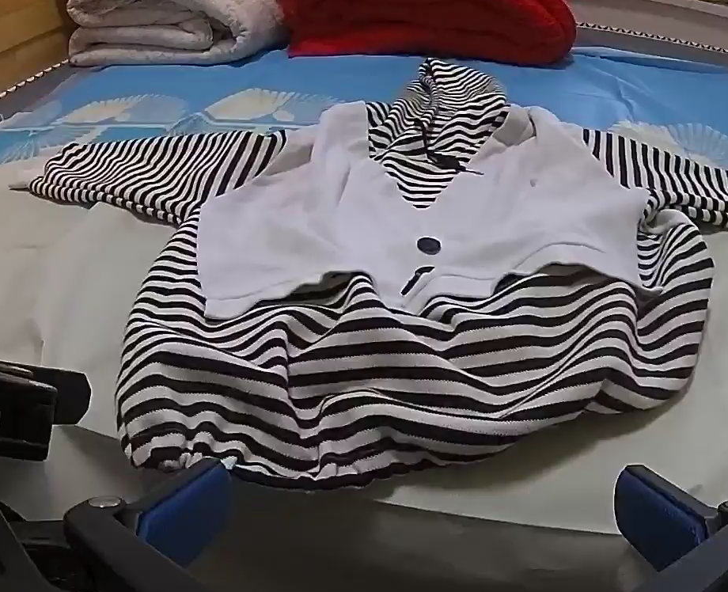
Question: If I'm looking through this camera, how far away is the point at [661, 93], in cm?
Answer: 96.6 centimeters

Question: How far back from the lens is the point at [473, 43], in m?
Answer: 1.097 meters

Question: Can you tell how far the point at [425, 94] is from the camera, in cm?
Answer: 90.5 centimeters

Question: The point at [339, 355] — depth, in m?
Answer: 0.371 meters

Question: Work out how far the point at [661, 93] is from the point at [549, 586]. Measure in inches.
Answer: 38.0 inches

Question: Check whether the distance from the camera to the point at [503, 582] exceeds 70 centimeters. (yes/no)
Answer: no

